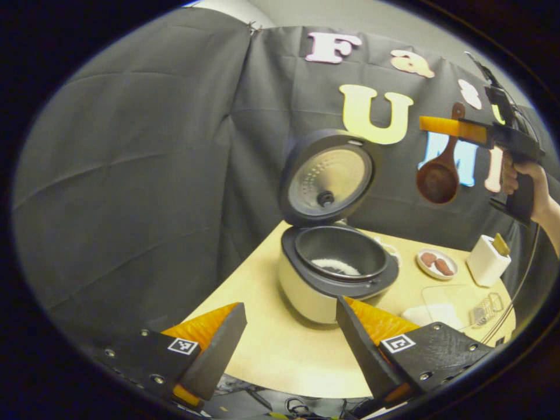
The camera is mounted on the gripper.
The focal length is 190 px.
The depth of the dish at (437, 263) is 53 cm.
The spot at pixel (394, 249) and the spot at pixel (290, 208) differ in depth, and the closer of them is the spot at pixel (290, 208).
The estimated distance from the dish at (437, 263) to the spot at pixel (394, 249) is 22 cm.
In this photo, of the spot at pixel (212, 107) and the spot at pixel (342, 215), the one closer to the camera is the spot at pixel (342, 215).
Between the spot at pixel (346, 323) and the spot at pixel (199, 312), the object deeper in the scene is the spot at pixel (199, 312).
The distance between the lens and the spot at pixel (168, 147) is 58 cm.
